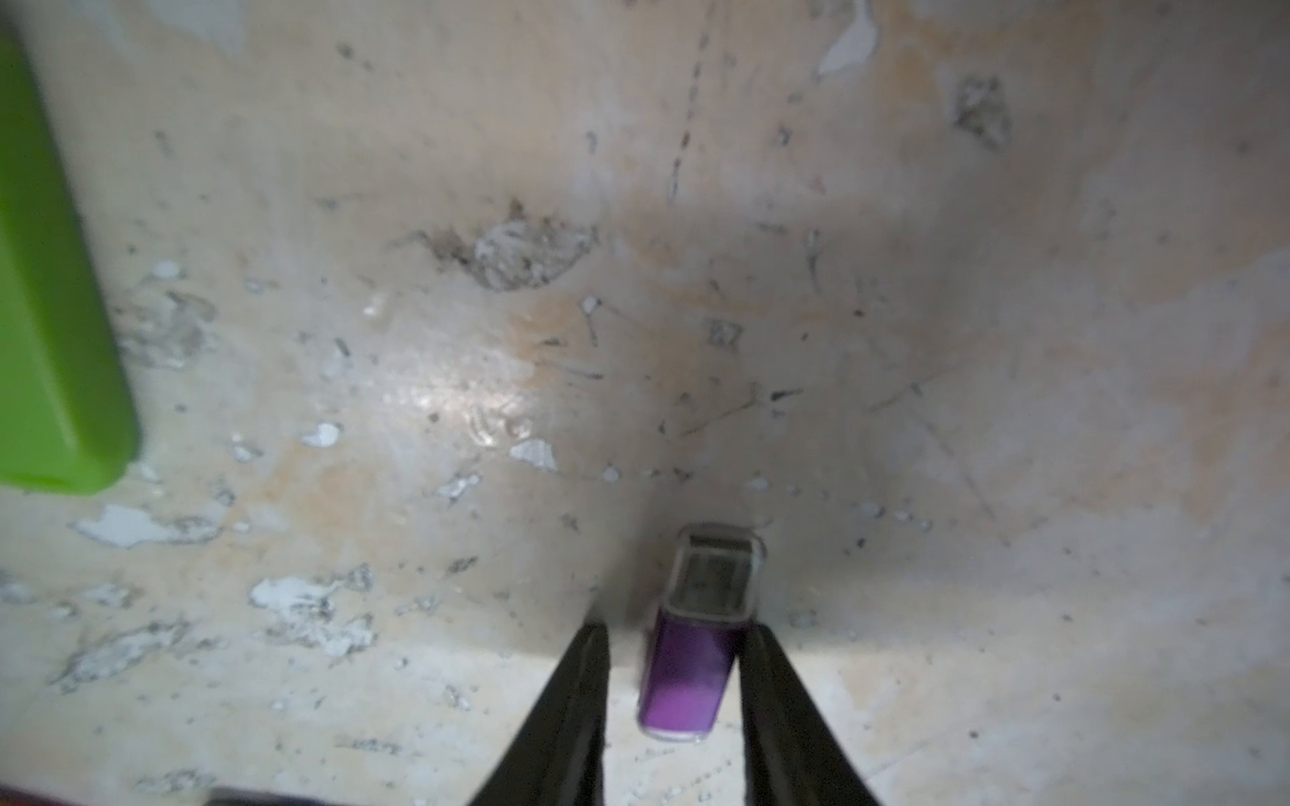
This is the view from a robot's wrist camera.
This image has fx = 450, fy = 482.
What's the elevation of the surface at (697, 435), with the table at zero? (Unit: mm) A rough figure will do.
~0mm
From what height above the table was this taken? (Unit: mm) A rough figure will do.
~67mm
